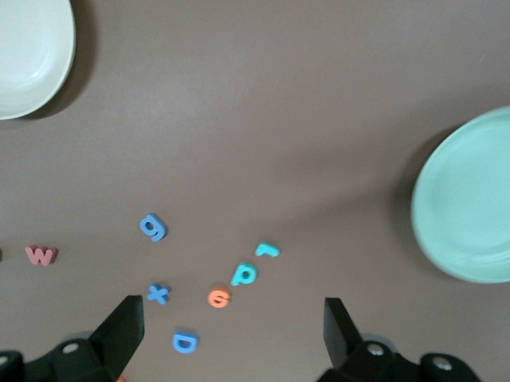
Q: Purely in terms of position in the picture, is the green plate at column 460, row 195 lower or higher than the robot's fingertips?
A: Higher
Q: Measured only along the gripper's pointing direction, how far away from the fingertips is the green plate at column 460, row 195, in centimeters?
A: 19.6 cm
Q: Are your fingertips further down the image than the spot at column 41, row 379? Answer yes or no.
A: No
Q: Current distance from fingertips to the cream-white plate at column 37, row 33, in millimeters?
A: 369 mm
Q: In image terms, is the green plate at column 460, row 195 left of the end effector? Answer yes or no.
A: No
